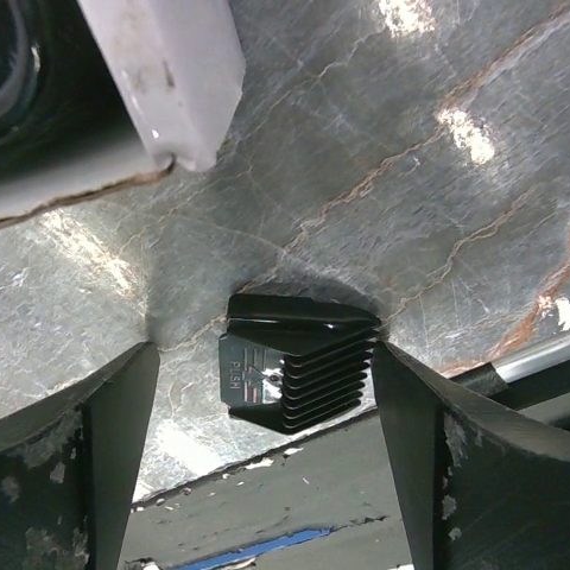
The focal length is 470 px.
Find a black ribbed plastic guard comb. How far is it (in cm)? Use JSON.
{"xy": [295, 353], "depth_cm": 13.1}
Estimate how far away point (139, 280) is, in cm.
13.7
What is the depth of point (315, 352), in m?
0.13
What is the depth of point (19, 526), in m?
0.07
